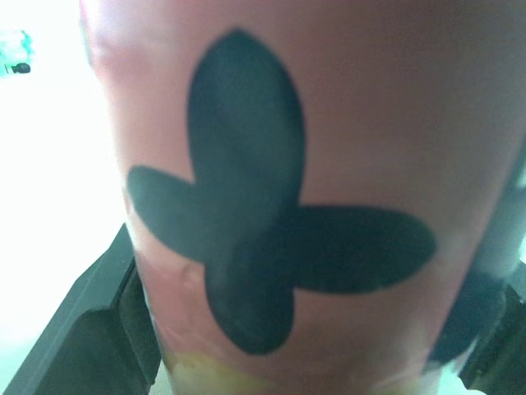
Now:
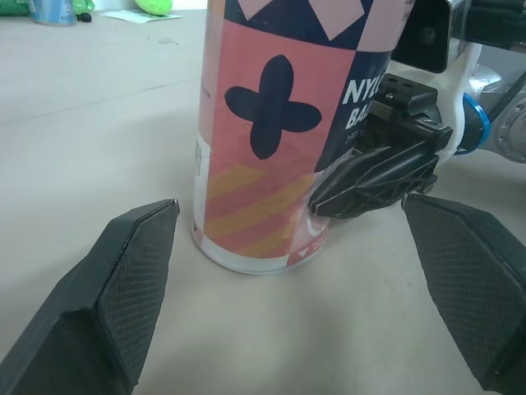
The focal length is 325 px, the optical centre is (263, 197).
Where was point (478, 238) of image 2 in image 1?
on the gripper
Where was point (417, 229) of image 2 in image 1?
on the gripper
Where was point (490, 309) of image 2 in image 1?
on the gripper
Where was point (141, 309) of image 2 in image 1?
on the gripper
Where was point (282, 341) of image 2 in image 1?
out of view
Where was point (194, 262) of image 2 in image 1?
out of view
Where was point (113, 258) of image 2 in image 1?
on the gripper
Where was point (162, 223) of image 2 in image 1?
on the gripper
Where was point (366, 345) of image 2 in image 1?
out of view
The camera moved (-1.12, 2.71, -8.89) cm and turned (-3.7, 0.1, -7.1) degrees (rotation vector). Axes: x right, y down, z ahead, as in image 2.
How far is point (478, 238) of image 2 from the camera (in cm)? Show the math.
Same point in image 1: it moves with the camera, so can't triangulate
Depth ~ 6.8 cm
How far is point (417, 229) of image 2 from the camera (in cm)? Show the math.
Same point in image 1: it moves with the camera, so can't triangulate
Depth ~ 9.4 cm
